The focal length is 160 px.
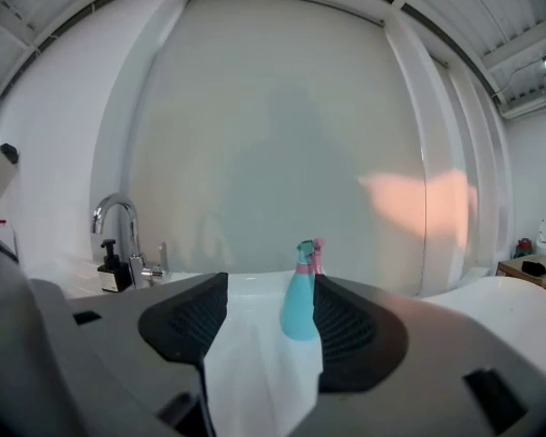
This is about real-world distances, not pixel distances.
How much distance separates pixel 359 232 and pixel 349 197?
0.158 meters

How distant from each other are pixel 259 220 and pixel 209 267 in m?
0.253

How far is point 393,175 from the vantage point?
25.28 inches

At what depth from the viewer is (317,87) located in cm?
56.3

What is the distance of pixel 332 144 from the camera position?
0.588 meters

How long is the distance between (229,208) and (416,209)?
946mm

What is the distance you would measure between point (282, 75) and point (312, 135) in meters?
0.331

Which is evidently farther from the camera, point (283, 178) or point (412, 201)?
point (412, 201)

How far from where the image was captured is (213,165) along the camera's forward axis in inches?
20.82

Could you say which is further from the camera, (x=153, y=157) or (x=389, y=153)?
(x=389, y=153)

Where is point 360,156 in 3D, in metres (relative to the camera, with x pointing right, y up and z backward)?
(0.392, 0.268, -0.610)

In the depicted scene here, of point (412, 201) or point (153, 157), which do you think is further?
point (412, 201)

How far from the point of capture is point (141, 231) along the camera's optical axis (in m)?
0.500

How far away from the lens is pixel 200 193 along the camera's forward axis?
52.8 centimetres

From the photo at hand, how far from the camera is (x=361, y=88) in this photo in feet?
1.948

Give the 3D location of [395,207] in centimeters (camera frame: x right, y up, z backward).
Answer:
(60.1, 3.9, -65.2)

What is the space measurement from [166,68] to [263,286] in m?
1.017

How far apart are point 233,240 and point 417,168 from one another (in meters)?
1.031

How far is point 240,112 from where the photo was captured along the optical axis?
20.81 inches

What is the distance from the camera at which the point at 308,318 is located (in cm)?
26.1

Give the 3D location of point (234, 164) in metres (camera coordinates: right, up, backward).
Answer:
(-0.141, 0.193, -0.540)
